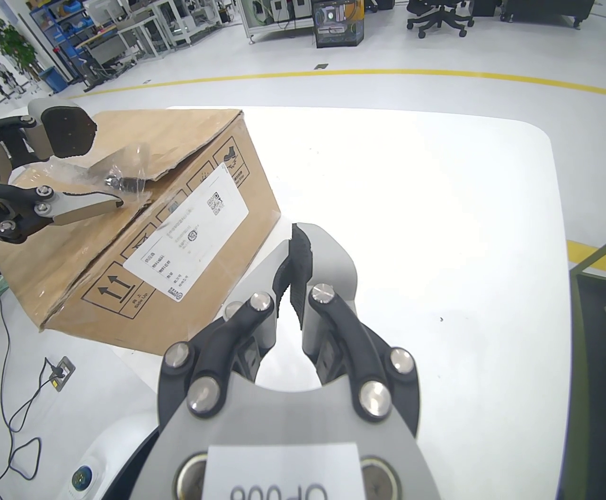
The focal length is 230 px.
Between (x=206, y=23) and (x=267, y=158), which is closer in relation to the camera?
(x=267, y=158)

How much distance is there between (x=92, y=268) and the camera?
15.7cm

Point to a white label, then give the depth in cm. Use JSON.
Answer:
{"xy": [187, 237], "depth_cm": 22.2}

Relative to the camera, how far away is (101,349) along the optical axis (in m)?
0.974

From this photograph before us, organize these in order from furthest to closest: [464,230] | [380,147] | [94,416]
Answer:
1. [94,416]
2. [380,147]
3. [464,230]

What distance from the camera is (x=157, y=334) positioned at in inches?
8.69

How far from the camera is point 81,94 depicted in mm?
3683

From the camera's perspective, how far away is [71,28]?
12.205 ft

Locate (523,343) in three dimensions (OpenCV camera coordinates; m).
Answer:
(0.222, 0.099, 0.201)

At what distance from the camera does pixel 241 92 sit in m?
2.170

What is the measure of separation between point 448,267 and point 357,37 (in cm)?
295.6

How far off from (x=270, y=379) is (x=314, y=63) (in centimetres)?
278.3

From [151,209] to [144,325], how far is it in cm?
10.9

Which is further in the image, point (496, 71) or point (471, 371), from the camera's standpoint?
point (496, 71)

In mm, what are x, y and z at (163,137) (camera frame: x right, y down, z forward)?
(-141, -111, 236)

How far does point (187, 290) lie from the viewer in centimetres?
23.9

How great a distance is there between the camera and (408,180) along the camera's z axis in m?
0.344

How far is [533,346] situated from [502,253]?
105 millimetres
